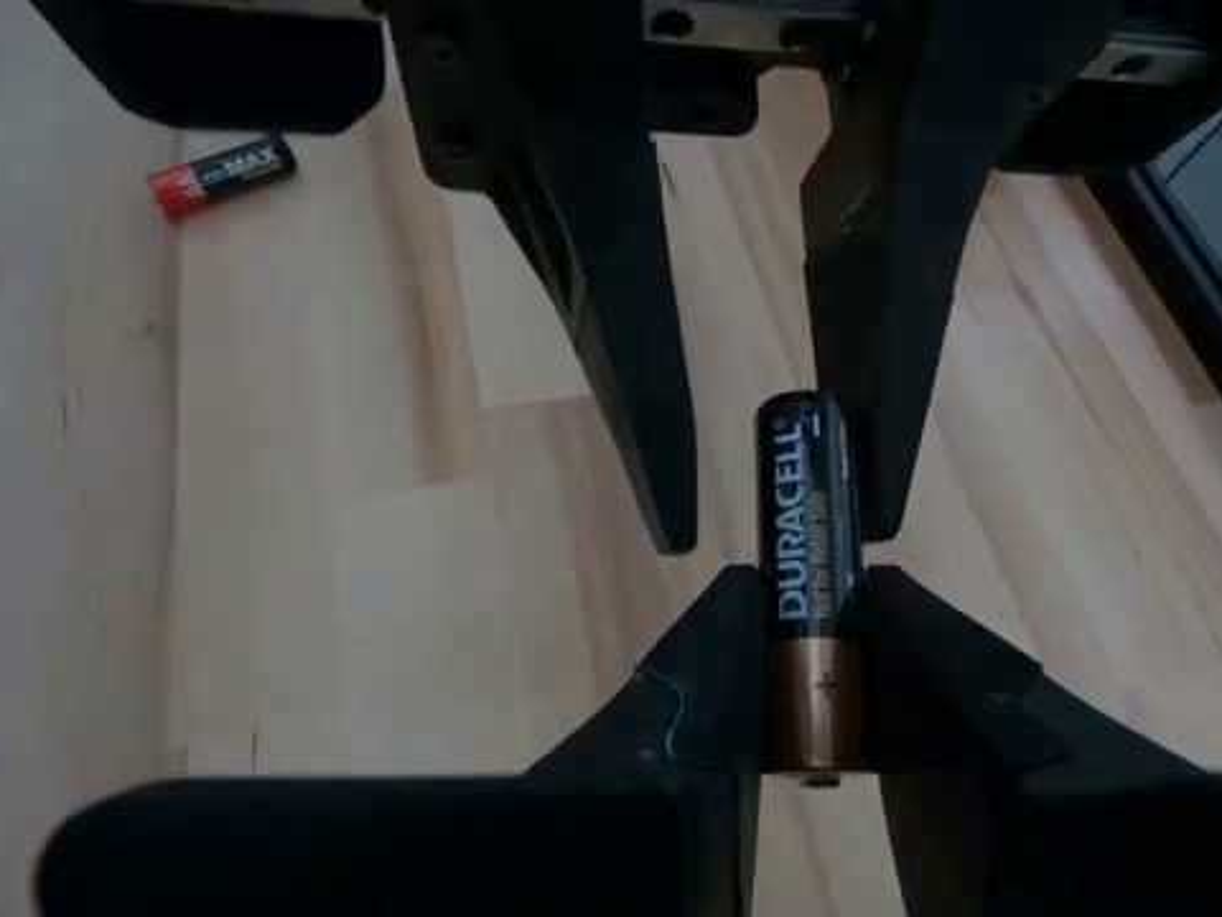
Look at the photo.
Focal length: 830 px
For a two-finger grasp, how wide is the black-and-copper Duracell battery at (810, 564)? Answer in a sentence.
The width of the black-and-copper Duracell battery at (810, 564) is 1 centimeter.

What's the span of the black-and-copper Duracell battery at (810, 564) along its longest direction? Answer in a sentence.
The object referred to as the black-and-copper Duracell battery at (810, 564) is roughly 5 centimeters long.

What's the distance from my viewpoint to the black-and-copper Duracell battery at (810, 564)? Answer in a sentence.
The image puts the black-and-copper Duracell battery at (810, 564) at a depth of 10 centimeters.

